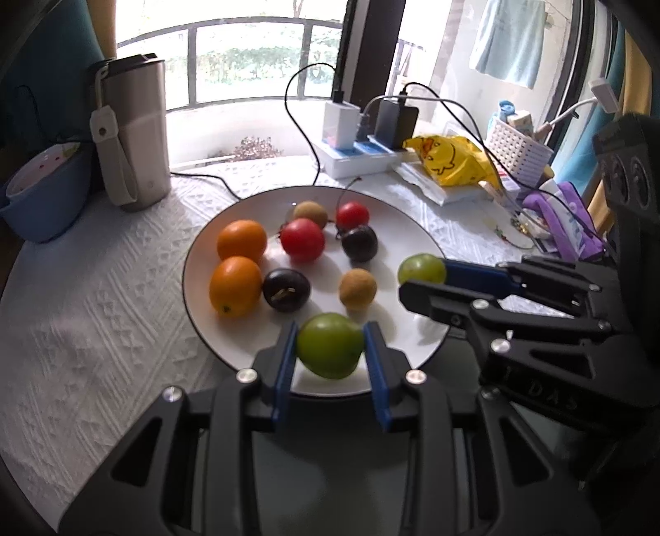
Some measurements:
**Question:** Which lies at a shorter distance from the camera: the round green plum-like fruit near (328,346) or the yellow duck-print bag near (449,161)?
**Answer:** round green plum-like fruit

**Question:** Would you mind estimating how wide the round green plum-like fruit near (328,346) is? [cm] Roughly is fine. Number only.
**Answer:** 3

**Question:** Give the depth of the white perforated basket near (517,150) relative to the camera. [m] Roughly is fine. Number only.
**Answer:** 0.28

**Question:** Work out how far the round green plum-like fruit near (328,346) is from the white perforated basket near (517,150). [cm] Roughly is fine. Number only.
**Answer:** 40

